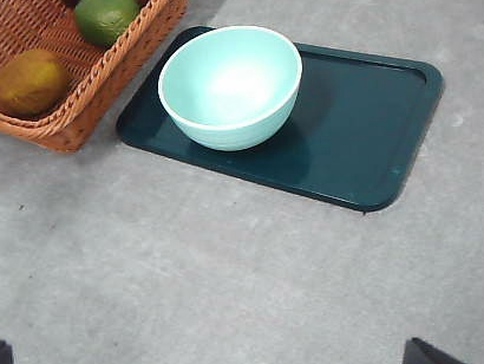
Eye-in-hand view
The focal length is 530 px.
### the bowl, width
~12 centimetres

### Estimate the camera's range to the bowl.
~49 centimetres

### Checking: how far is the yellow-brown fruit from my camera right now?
~50 centimetres

